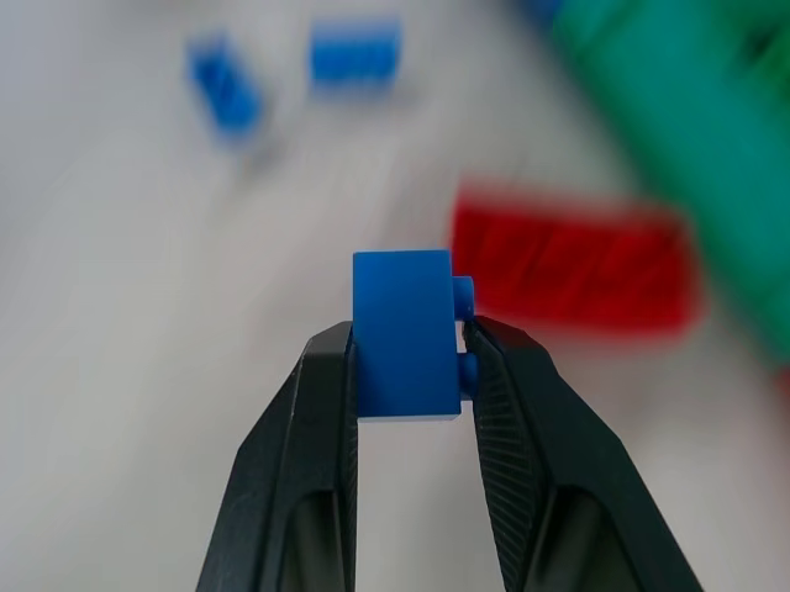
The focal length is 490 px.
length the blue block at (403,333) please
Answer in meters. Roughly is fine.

It's about 0.03 meters long.

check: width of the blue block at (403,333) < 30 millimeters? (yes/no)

Yes.

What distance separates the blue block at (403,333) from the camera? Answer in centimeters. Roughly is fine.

It's 9 centimeters away.

